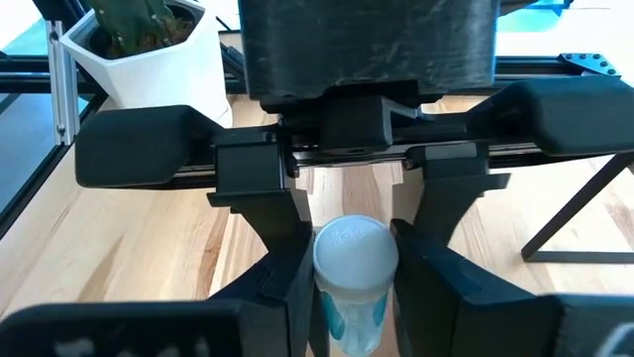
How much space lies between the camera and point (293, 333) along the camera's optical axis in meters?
0.068

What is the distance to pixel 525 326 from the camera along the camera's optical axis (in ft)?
0.140

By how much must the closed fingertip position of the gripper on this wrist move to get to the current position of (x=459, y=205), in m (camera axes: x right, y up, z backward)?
(0.038, 0.009, -0.005)

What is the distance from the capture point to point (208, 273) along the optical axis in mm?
298

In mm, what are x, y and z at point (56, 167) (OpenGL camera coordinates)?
(-322, 14, -384)

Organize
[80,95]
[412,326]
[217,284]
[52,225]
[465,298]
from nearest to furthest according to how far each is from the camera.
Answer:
[465,298] → [412,326] → [217,284] → [52,225] → [80,95]

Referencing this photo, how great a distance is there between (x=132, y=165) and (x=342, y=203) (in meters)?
0.272

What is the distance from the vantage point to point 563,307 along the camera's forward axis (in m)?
0.037

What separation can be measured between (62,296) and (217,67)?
26.8cm

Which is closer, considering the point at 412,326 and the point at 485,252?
the point at 412,326

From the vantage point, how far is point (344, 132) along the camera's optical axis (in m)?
0.094

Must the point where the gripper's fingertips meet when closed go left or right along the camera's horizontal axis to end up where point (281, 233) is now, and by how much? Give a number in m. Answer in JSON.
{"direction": "left", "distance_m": 0.025}

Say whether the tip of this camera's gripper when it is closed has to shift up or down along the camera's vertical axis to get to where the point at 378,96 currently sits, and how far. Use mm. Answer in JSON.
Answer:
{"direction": "up", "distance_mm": 42}

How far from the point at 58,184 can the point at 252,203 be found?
1.269ft

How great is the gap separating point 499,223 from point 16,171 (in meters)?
0.554

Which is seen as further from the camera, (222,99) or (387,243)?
(222,99)

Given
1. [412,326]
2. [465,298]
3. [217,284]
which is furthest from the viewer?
[217,284]

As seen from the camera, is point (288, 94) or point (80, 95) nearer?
point (288, 94)

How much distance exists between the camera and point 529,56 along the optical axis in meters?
0.485

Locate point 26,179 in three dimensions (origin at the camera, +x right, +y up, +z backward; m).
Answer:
(-0.348, -0.001, -0.373)

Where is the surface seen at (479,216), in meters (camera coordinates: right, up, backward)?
(0.163, -0.039, -0.332)

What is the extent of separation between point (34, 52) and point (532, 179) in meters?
0.740

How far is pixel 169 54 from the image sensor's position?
0.292m

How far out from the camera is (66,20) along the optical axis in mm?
392

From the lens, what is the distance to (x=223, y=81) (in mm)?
384

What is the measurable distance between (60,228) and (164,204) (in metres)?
0.105

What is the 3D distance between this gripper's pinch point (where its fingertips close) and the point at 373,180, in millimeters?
261
